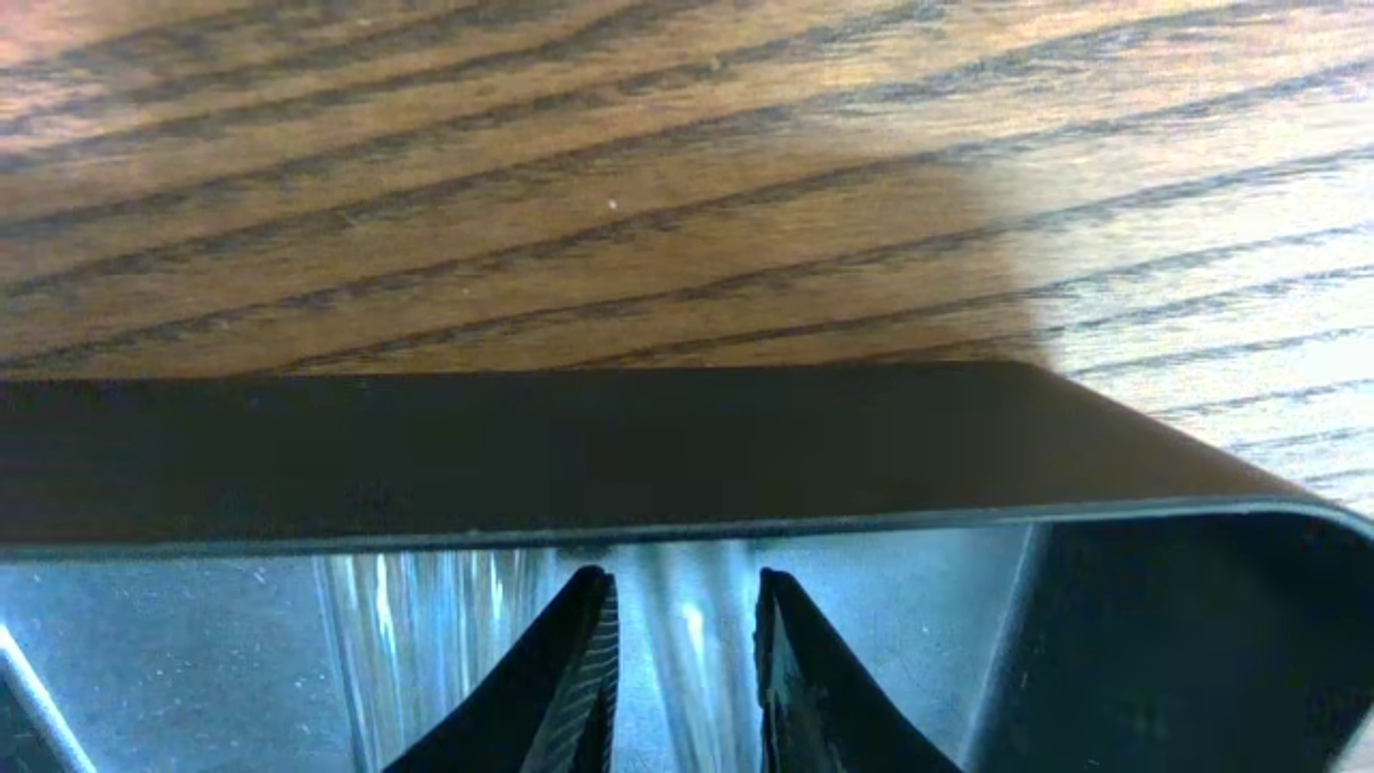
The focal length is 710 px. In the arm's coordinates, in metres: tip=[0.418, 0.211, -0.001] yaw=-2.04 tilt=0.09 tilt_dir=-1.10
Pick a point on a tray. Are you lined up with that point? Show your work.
Tray: pixel (647, 460)
Spot straight below the gripper: (683, 572)
Gap right in the image ≈ -0.006 m
Gap up in the image ≈ 0.035 m
Image right, in the arm's axes = (cos(yaw), sin(yaw)) = (cos(-2.04), sin(-2.04)) = (-0.452, -0.892)
Image up, in the arm's axes = (-sin(yaw), cos(yaw)) = (0.892, -0.452)
Move = gap right * image right + gap up * image up = -0.006 * (-0.452, -0.892) + 0.035 * (0.892, -0.452) = (0.034, -0.010) m
Target = tip + move = (0.418, 0.211) + (0.034, -0.010) = (0.452, 0.201) m
Length of the move = sqrt(0.034^2 + (-0.010)^2) = 0.035 m
Lined up (within 0.02 m)? 0.035 >= 0.02, so no
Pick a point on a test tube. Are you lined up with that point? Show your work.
Test tube: pixel (692, 653)
Spot straight below the gripper: (683, 572)
Gap right in the image ≈ 0.002 m
Gap up in the image ≈ -0.017 m
Image right, in the arm's axes = (cos(yaw), sin(yaw)) = (cos(-2.04), sin(-2.04)) = (-0.452, -0.892)
Image up, in the arm's axes = (-sin(yaw), cos(yaw)) = (0.892, -0.452)
Move = gap right * image right + gap up * image up = 0.002 * (-0.452, -0.892) + (-0.017) * (0.892, -0.452) = (-0.016, 0.006) m
Target = tip + move = (0.418, 0.211) + (-0.016, 0.006) = (0.402, 0.217) m
Length of the move = sqrt((-0.016)^2 + 0.006^2) = 0.017 m
Lined up (within 0.02 m)? 0.017 < 0.02, so yes
